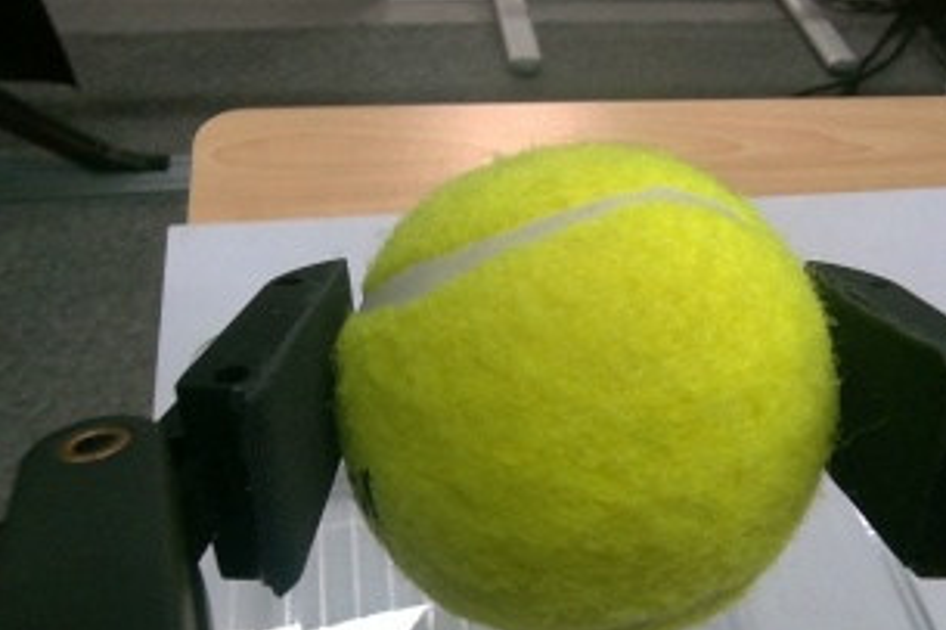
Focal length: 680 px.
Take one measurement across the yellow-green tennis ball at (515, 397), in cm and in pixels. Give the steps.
Physical size ~ 6.6 cm
Opposite edges: (339, 397), (835, 397)
Size in pixels = 835 - 339 = 496 px
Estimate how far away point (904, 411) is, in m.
0.085
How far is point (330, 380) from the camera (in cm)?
9.7
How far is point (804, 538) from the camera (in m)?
0.234
